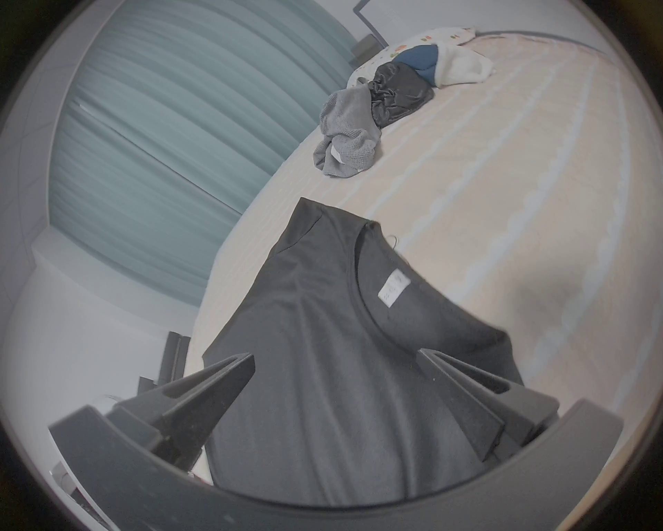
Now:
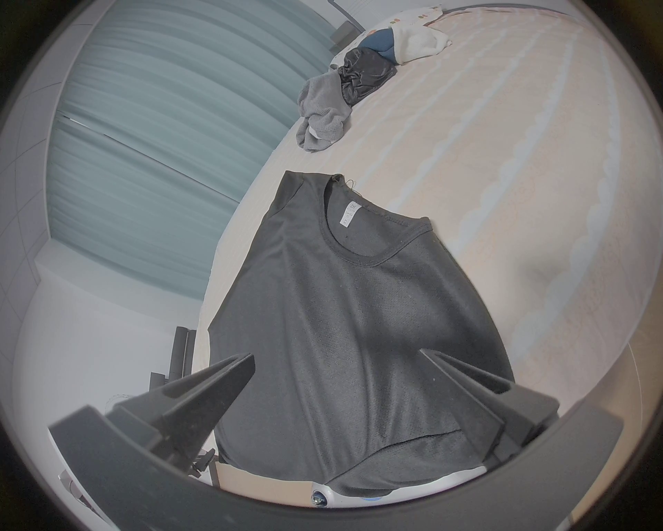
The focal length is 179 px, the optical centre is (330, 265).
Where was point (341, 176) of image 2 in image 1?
[377, 225]
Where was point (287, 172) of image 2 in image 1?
[302, 200]
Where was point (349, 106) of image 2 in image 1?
[378, 128]
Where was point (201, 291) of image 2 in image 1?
[196, 298]
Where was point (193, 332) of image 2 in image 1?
[186, 339]
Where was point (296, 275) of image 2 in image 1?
[316, 348]
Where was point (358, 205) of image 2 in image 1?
[407, 280]
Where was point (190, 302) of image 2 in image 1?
[184, 307]
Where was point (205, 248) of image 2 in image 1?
[204, 255]
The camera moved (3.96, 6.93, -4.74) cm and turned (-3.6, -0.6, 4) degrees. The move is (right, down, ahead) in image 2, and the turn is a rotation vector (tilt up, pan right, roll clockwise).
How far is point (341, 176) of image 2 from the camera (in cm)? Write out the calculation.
Match in image 1: (377, 225)
Lens distortion: small
Corrected for the turn = (377, 225) rotated by (3.6, 0.6, -4) degrees = (376, 210)
Shift in x = 376 − 341 = 35 px
Pixels from centre = 376 − 330 = 46 px
Depth = (focal length × move right − pixels from centre × move ahead) / shift = (179 × 3.96 − 46 × (-4.74)) / 35 = (708.84 − (-218.04)) / 35 = 926.88 / 35 = 26.5 cm
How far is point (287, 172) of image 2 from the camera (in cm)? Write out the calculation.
Match in image 1: (302, 200)
Lens distortion: too large to triangulate
Depth by eye ≈ 39.6 cm
